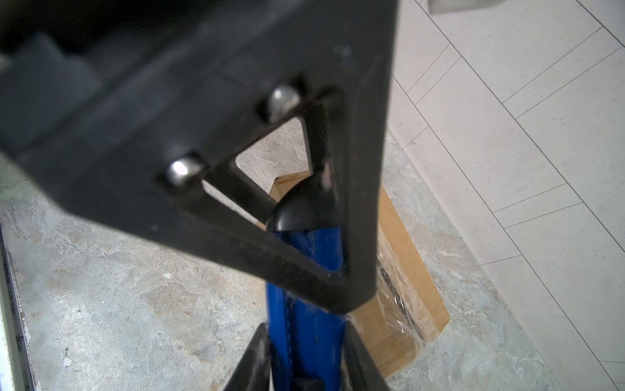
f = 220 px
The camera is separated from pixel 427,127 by 22 inches.
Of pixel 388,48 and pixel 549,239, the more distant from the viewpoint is pixel 549,239.
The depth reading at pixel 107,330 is 10 inches.
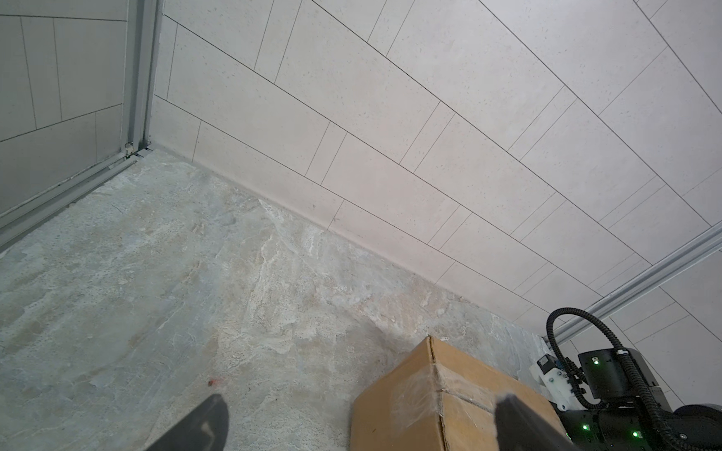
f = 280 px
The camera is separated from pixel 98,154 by 19 inches.
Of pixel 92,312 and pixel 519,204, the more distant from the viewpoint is pixel 519,204.
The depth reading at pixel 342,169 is 23 inches.
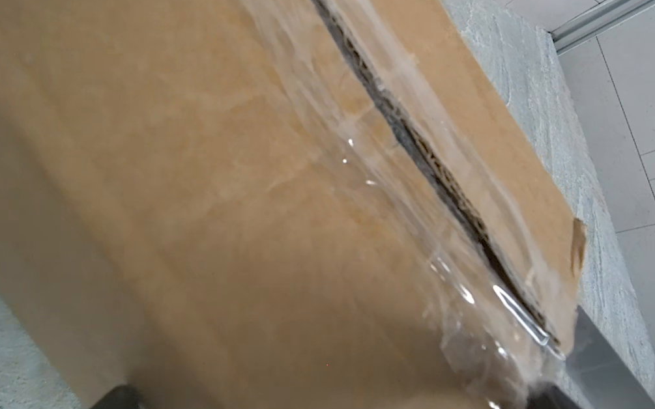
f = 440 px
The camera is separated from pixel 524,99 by 22 inches.
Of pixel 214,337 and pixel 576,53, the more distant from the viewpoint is pixel 576,53.
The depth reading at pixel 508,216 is 5 inches.
